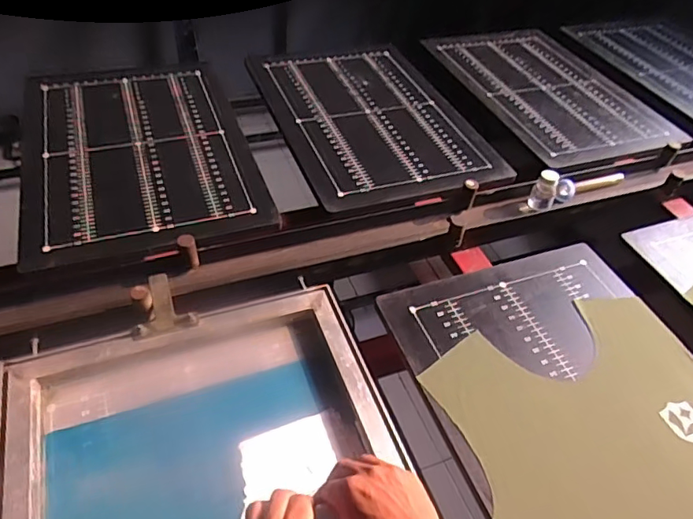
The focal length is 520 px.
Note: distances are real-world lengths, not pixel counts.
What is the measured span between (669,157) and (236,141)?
837 mm

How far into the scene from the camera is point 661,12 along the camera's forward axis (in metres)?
1.520

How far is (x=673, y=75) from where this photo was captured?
129.1 centimetres

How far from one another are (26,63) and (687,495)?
7.599 feet

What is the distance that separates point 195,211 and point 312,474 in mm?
470

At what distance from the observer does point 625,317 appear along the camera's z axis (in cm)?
76.1

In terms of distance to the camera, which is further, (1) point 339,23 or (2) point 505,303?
(1) point 339,23

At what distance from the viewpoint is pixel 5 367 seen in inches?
24.78

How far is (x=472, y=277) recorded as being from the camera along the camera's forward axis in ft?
2.605

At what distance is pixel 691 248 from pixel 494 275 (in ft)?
1.223

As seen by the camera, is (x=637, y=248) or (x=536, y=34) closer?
(x=637, y=248)

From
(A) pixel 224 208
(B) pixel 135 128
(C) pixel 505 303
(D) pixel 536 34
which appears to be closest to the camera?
(C) pixel 505 303

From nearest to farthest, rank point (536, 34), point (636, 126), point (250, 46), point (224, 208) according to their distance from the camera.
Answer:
point (224, 208) → point (636, 126) → point (536, 34) → point (250, 46)

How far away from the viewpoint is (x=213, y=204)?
2.875ft

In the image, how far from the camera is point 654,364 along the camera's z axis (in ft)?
2.340

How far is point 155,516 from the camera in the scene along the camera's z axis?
0.548 metres

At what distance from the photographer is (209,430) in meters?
0.605

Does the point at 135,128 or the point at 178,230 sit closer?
the point at 178,230

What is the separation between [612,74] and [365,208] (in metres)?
0.837

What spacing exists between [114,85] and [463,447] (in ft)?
3.228

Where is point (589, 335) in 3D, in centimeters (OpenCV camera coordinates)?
(34.5, 10.8, 74.3)

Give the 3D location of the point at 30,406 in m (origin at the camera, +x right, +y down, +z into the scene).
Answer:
(-0.359, 0.168, 0.593)

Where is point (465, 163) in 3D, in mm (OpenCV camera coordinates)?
(226, -183, 999)
